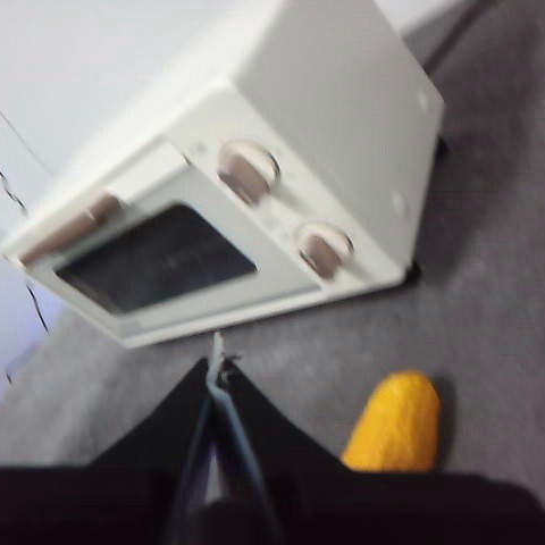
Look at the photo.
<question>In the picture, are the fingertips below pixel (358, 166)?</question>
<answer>Yep.</answer>
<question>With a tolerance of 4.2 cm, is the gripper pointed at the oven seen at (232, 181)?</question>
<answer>yep</answer>
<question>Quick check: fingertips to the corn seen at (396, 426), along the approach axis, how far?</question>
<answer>About 10.8 cm.</answer>
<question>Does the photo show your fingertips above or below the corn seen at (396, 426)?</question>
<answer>In the photo, the fingertips are above the corn seen at (396, 426).</answer>
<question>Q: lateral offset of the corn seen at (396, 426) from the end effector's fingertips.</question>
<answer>I'd say 9.6 cm to the right.</answer>
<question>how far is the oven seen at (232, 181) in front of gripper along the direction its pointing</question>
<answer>It's 18.0 cm.</answer>
